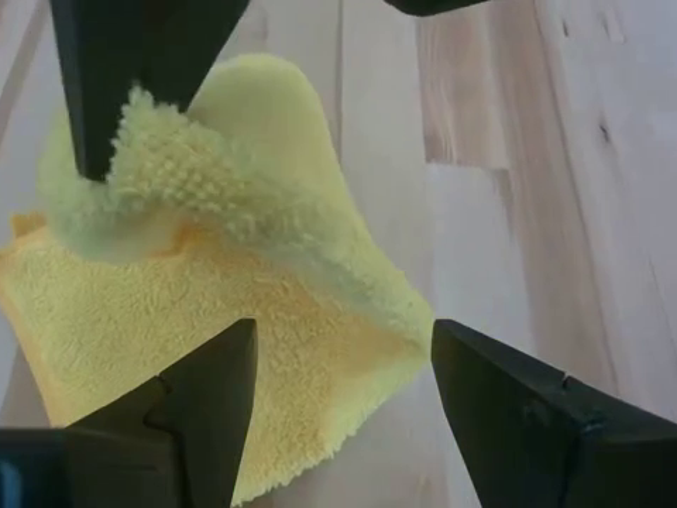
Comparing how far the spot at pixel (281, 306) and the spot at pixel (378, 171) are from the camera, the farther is the spot at pixel (378, 171).
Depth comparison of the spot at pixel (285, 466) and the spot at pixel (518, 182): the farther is the spot at pixel (518, 182).
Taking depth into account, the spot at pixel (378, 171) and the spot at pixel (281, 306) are 9.2 centimeters apart.
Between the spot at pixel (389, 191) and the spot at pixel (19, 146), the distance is 18.4 centimeters.
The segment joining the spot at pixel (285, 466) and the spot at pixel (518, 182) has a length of 17.6 centimeters.
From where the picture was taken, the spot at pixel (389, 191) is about 22.8 centimeters away.
